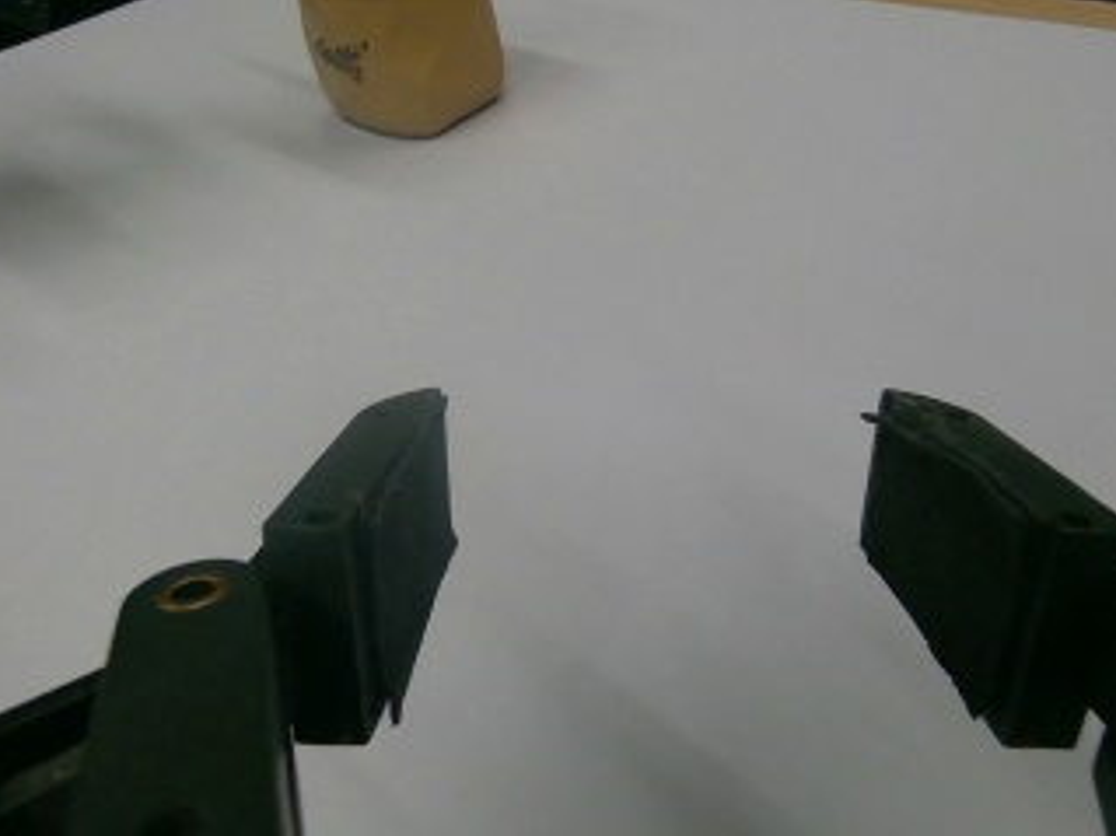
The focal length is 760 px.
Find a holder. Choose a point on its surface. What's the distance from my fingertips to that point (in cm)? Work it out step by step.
Where the fingertips would meet: at (653, 460), depth ≈ 11.2 cm
Holder: at (400, 61), depth ≈ 29.3 cm
Ahead = object depth - fingertip depth = 29.3 - 11.2 = 18.1 cm
Right of the fingertips ≈ -8.3 cm
Down from the fingertips ≈ -14.4 cm
Straight-line distance = √(ahead² + right² + down²) = √(18.1² + (-8.3)² + (-14.4)²) = 24.6 cm
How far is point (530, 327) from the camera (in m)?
0.225
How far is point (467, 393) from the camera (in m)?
0.209
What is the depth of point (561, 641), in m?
0.156
